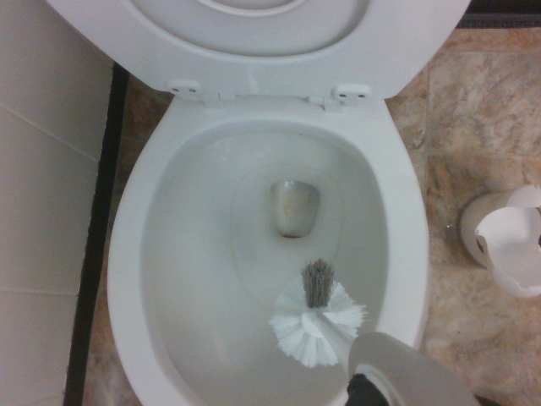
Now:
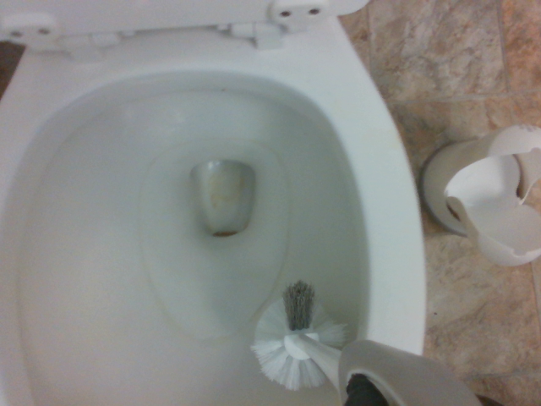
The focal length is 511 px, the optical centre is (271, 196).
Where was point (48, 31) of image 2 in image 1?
[195, 90]
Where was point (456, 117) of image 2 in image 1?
[496, 170]
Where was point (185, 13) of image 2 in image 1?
[280, 87]
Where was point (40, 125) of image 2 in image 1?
[178, 148]
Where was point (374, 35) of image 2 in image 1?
[433, 95]
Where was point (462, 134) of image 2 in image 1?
[499, 185]
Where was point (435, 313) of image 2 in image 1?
[459, 332]
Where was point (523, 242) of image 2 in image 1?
[530, 278]
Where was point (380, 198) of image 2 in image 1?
[399, 221]
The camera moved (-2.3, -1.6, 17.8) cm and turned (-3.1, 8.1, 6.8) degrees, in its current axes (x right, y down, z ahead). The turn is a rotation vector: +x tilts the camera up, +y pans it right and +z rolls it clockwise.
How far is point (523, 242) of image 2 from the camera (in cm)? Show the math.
In image 1: (530, 278)
Lens distortion: small
Corrected for the turn = (530, 278) rotated by (3.1, -8.1, -6.8) degrees = (449, 221)
Shift in x = 449 − 523 = -74 px
Pixels from centre = 449 − 271 = 178 px
Depth = (focal length × move right − pixels from centre × move ahead) / shift = (511 × (-2.3) − 178 × 17.8) / (-74) = (-1175.3 − 3168.4) / (-74) = -4343.7 / (-74) = 58.7 cm
